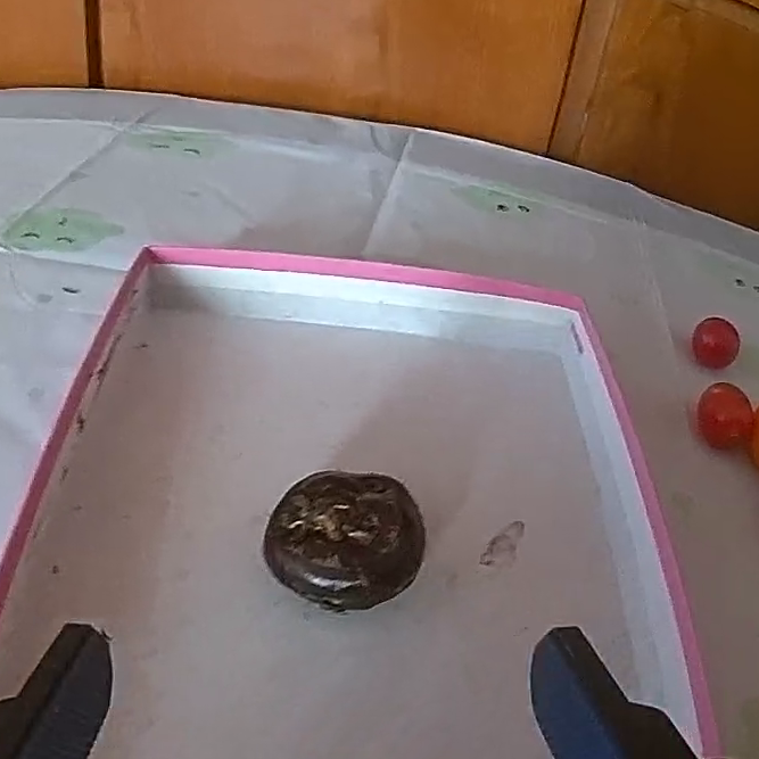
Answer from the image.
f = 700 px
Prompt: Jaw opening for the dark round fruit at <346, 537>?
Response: 4.5 centimetres

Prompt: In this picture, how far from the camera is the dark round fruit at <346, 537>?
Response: 19.0 centimetres

